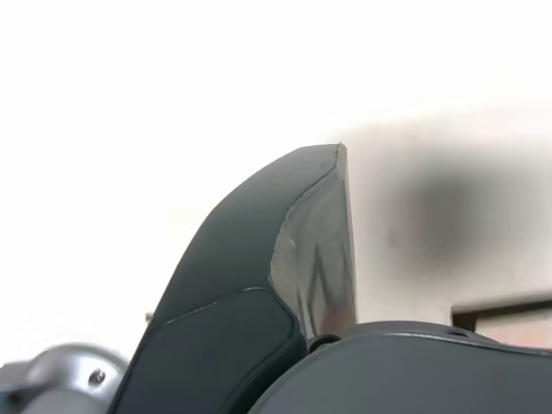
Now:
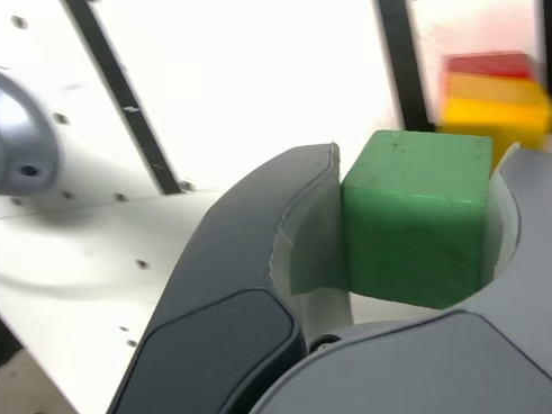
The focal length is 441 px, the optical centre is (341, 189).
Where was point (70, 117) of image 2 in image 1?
hidden
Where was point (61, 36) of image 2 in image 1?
hidden
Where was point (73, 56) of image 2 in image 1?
hidden
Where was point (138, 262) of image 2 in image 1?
out of view
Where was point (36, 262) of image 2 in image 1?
out of view
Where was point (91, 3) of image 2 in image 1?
hidden
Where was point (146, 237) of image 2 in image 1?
out of view
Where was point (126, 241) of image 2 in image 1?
out of view
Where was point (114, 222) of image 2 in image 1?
out of view
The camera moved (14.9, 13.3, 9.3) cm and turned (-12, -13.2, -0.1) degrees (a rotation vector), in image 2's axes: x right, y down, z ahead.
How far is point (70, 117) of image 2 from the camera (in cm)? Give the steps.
Match in image 1: hidden, so can't triangulate
Estimated depth ≈ 31.5 cm
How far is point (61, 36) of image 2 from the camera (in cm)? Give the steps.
Match in image 1: hidden, so can't triangulate
Estimated depth ≈ 28.4 cm
